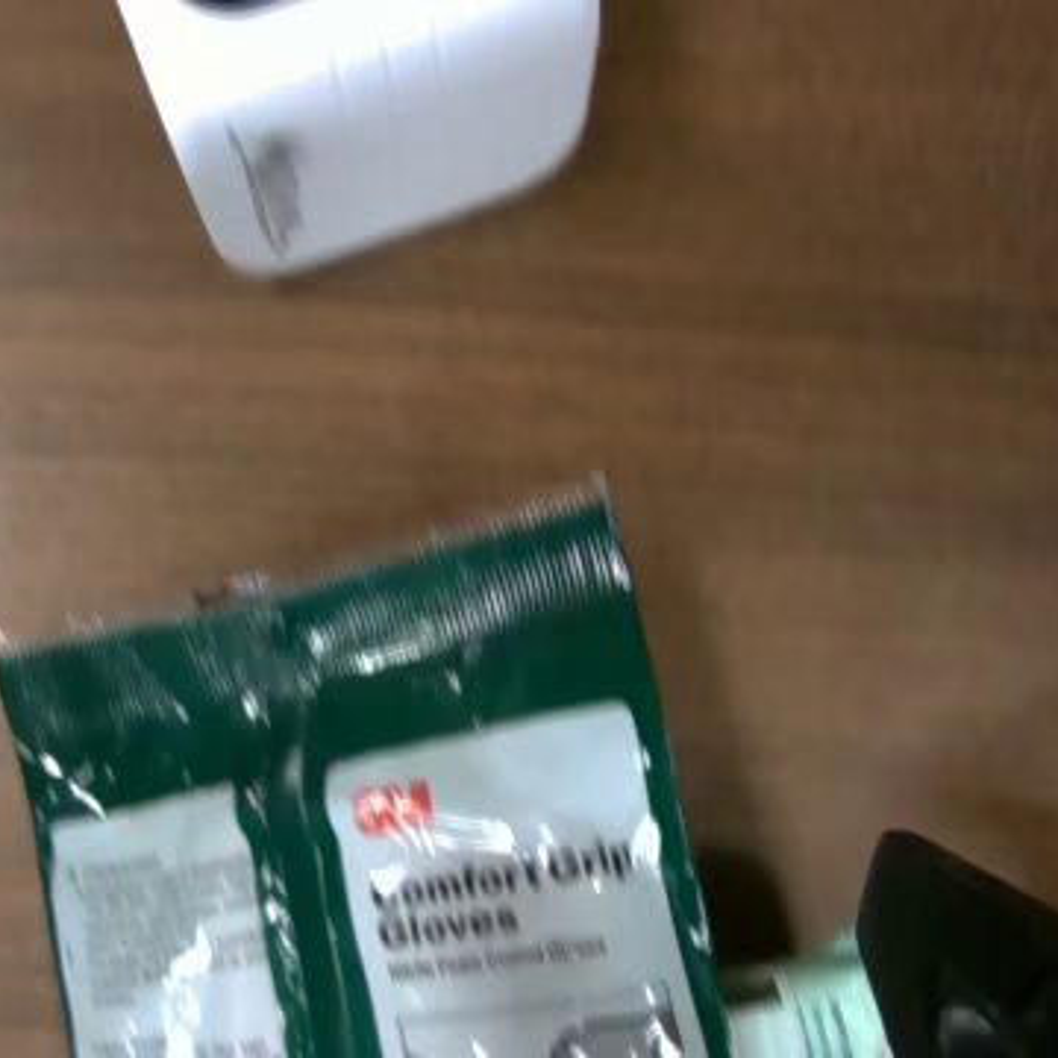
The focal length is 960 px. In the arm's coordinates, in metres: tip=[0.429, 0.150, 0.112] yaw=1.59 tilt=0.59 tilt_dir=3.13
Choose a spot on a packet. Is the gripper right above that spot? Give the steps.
Packet: pixel (348, 762)
Going straight down, the gripper lands at: (395, 786)
Error right in the picture ≈ -0.009 m
Error up in the picture ≈ 0.004 m
Picture right, in the arm's axes = (cos(yaw), sin(yaw)) = (cos(1.59), sin(1.59)) = (-0.019, 1.000)
Picture up, in the arm's axes = (-sin(yaw), cos(yaw)) = (-1.000, -0.019)
Move = error right * picture right + error up * picture up = -0.009 * (-0.019, 1.000) + 0.004 * (-1.000, -0.019) = (-0.004, -0.009) m
Goal = tip + move = (0.429, 0.150) + (-0.004, -0.009) = (0.425, 0.141) m
Length of the move = sqrt((-0.004)^2 + (-0.009)^2) = 0.010 m
Lined up (within 0.02 m)? 0.010 < 0.02, so yes
